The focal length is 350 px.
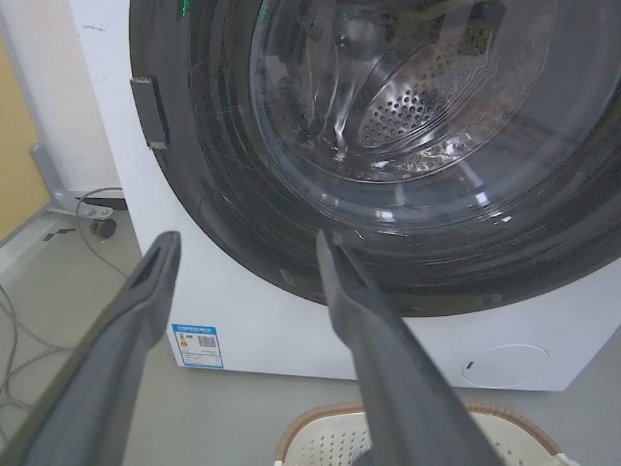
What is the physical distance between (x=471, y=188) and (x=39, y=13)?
955 millimetres

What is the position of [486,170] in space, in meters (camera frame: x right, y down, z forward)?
(0.180, -0.065, 0.383)

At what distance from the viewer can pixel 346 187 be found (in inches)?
15.50

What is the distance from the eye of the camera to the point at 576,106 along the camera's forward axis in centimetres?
33.2

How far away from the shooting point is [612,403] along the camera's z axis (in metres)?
0.587

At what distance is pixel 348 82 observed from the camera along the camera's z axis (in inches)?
13.51

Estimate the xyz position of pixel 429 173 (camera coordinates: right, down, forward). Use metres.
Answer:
(0.127, -0.064, 0.394)

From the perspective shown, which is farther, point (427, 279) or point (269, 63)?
point (427, 279)

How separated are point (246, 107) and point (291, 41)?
7.1cm

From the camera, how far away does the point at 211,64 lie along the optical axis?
0.901 feet

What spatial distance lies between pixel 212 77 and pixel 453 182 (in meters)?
0.272

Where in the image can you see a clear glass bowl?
(428, 81)

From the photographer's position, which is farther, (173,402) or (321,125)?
(173,402)

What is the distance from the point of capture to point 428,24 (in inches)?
12.44

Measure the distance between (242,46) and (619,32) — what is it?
1.018 feet

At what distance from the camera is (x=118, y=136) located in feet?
1.041

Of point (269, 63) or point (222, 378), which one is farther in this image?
point (222, 378)

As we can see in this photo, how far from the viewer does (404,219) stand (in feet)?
1.300
